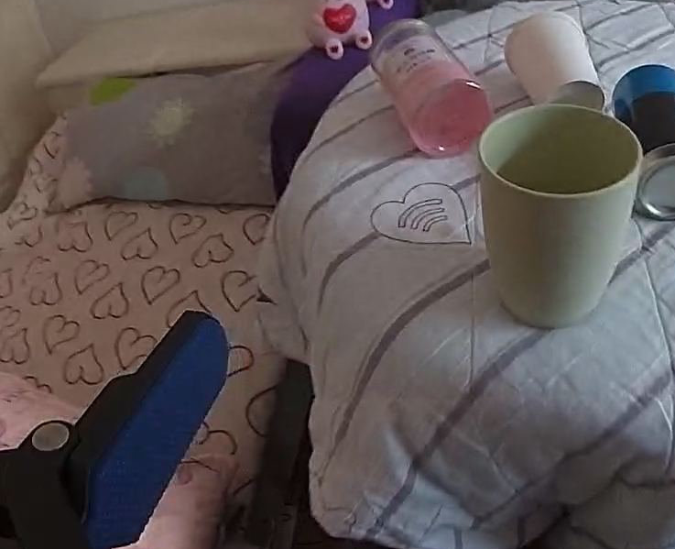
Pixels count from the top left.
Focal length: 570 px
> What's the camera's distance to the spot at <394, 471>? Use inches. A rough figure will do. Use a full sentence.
The distance from the camera to the spot at <394, 471> is 14in.
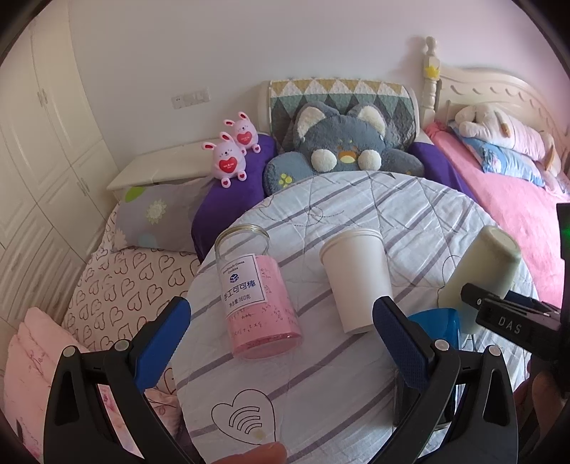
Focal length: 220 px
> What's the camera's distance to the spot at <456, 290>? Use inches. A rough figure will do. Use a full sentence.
The distance from the camera to the spot at <456, 290> is 7in.
